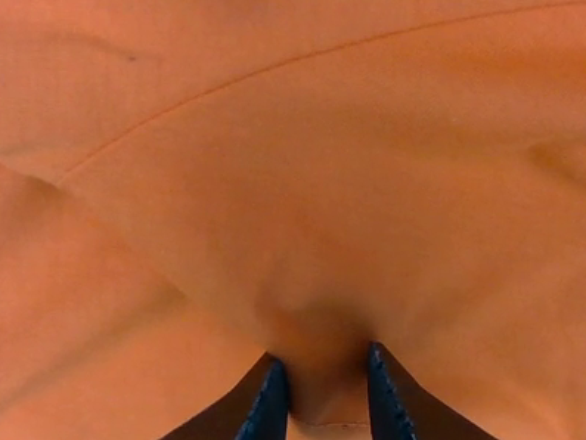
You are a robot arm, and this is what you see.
| measured depth of the cloth at <323, 174> (m) | 0.128 |
| depth at the surface at <114, 369> (m) | 0.163 |
| sensor-to-surface at <471, 393> distance (m) | 0.152 |
| direct distance the surface at <104, 2>–the cloth at <323, 174> (m) | 0.055 |
| the surface at <6, 5> depth estimate (m) | 0.123 |
| the surface at <480, 77> depth value (m) | 0.116 |
| Euclidean distance the surface at <114, 369> to the surface at <471, 393> (m) | 0.099 |
| the surface at <37, 296> depth from viewpoint (m) | 0.151 |
